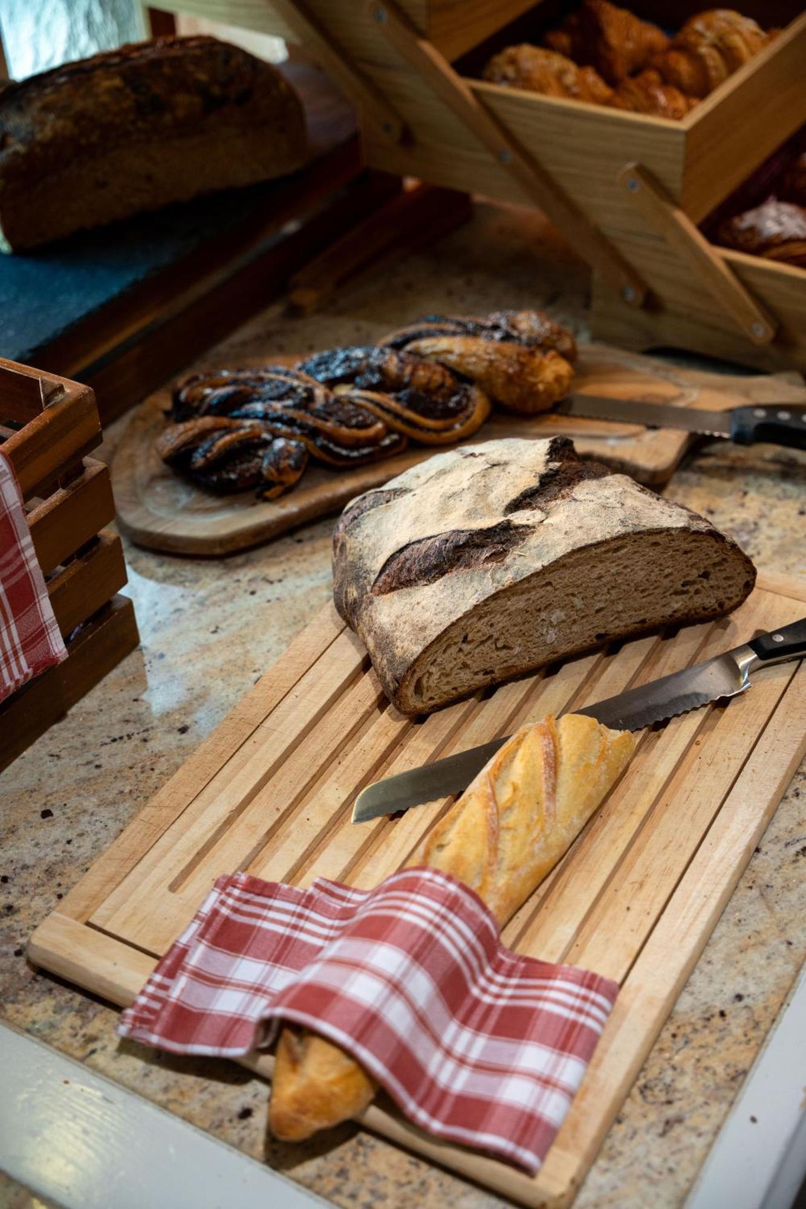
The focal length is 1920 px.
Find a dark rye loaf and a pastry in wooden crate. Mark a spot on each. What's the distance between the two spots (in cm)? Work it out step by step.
Dark rye loaf: at (518, 567), depth ≈ 112.6 cm
Pastry in wooden crate: at (546, 74), depth ≈ 143.8 cm
Difference in the image plane ≈ 37.7 cm
Depth difference = 143.8 - 112.6 = 31.2 cm
Straight-line distance = sqrt(difference in the image plane^2 + depth difference^2) = sqrt(37.7^2 + 31.2^2) = 48.9 cm
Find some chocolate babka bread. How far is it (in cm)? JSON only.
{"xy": [363, 398], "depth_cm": 132.4}
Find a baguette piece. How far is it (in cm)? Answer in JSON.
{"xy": [487, 862], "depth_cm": 102.9}
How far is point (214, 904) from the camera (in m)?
1.041
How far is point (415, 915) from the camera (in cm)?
98.9
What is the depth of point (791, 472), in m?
1.368
